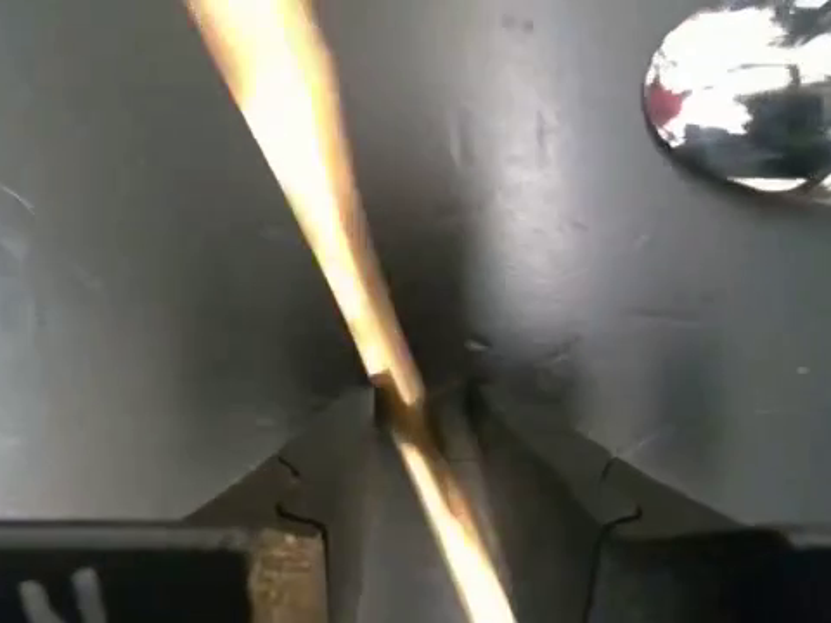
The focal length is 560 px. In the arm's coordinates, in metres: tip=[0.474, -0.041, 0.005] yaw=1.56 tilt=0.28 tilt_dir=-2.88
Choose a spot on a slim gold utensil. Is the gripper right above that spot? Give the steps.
Slim gold utensil: pixel (298, 156)
Spot straight below the gripper: (427, 409)
Offset right in the picture ≈ -0.025 m
Offset up in the picture ≈ 0.048 m
Picture right, in the arm's axes = (cos(yaw), sin(yaw)) = (cos(1.56), sin(1.56)) = (0.011, 1.000)
Picture up, in the arm's axes = (-sin(yaw), cos(yaw)) = (-1.000, 0.011)
Move = offset right × picture right + offset up × picture up = -0.025 × (0.011, 1.000) + 0.048 × (-1.000, 0.011) = (-0.048, -0.024) m
New position = tip + move = (0.474, -0.041) + (-0.048, -0.024) = (0.426, -0.065) m
Length of the move = √((-0.048)² + (-0.024)²) = 0.054 m
Lined up (within 0.02 m)? 0.054 ≥ 0.02, so no
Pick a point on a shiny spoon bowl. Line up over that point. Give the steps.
Shiny spoon bowl: pixel (774, 104)
Spot straight below the gripper: (427, 409)
Offset right in the picture ≈ 0.055 m
Offset up in the picture ≈ 0.055 m
Picture right, in the arm's axes = (cos(yaw), sin(yaw)) = (cos(1.56), sin(1.56)) = (0.011, 1.000)
Picture up, in the arm's axes = (-sin(yaw), cos(yaw)) = (-1.000, 0.011)
Move = offset right × picture right + offset up × picture up = 0.055 × (0.011, 1.000) + 0.055 × (-1.000, 0.011) = (-0.054, 0.056) m
New position = tip + move = (0.474, -0.041) + (-0.054, 0.056) = (0.420, 0.015) m
Length of the move = √((-0.054)² + 0.056²) = 0.078 m
Lined up already (within 0.02 m)? 0.078 ≥ 0.02, so no
